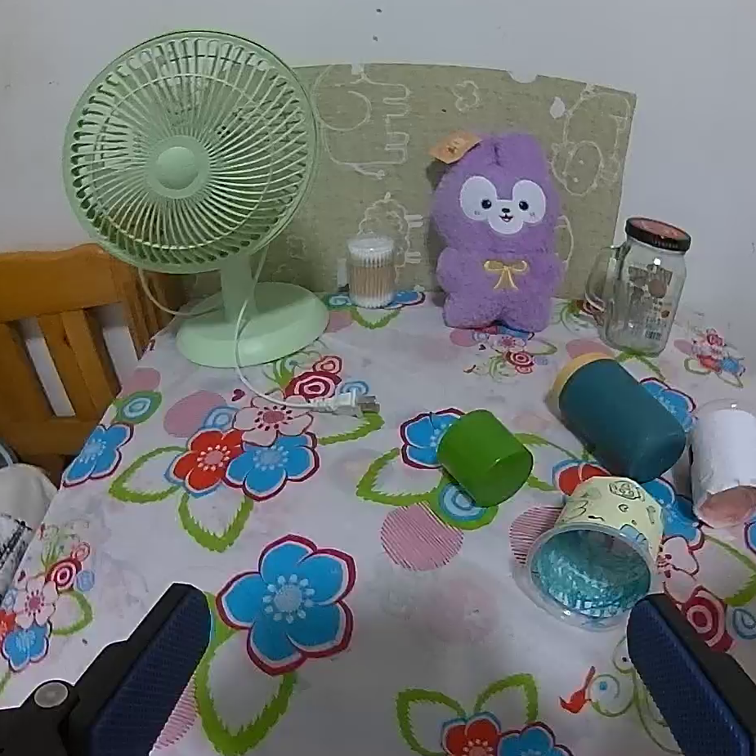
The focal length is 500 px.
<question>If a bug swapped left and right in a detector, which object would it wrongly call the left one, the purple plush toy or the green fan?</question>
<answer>the purple plush toy</answer>
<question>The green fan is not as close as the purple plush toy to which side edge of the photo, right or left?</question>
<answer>right</answer>
